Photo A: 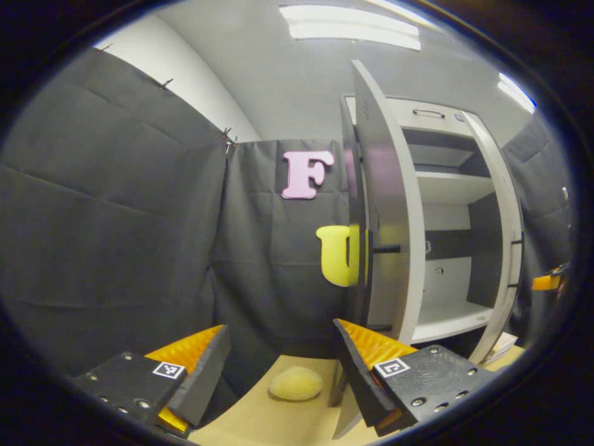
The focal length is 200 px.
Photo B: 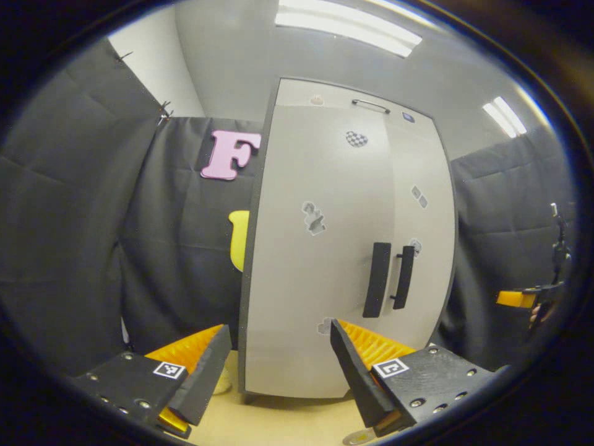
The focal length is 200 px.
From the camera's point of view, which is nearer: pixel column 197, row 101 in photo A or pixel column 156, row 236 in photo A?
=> Pixel column 156, row 236 in photo A.
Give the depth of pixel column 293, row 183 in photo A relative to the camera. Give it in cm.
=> 110.9 cm.
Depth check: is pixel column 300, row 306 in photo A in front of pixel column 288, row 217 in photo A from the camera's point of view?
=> Yes.
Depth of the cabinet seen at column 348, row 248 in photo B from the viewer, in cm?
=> 38.7 cm.
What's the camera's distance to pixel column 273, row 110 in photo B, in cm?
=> 43.3 cm.
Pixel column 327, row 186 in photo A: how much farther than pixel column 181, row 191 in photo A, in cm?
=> 25.9 cm.
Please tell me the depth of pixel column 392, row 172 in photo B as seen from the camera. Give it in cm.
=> 42.0 cm.
